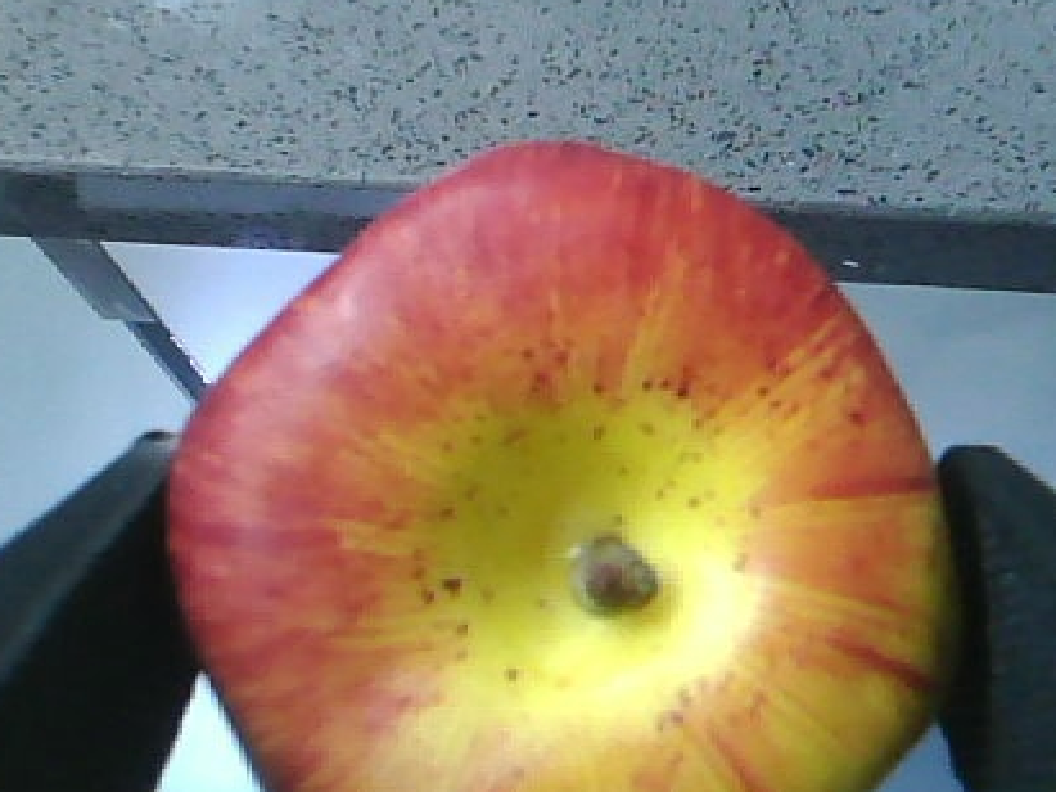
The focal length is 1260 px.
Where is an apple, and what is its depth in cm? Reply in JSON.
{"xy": [561, 556], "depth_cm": 10.0}
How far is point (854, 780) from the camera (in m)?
0.10
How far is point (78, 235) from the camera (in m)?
0.34
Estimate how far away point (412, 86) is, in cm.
31.9
